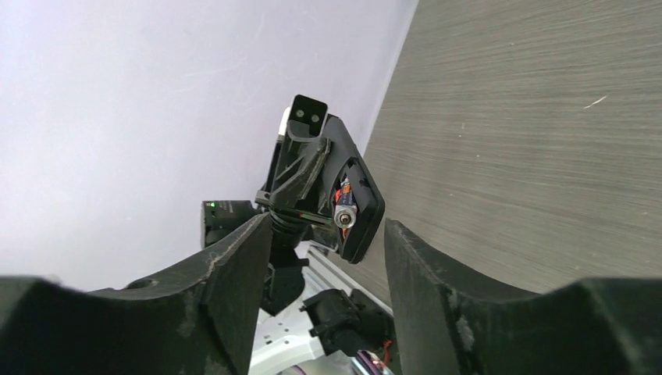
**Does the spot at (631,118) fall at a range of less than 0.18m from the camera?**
No.

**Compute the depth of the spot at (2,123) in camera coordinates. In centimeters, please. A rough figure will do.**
53cm.

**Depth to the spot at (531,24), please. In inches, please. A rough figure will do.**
20in.

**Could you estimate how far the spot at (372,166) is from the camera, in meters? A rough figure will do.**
0.74m.

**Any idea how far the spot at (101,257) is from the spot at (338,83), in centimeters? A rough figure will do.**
60cm.

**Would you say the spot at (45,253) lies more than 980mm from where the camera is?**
No.

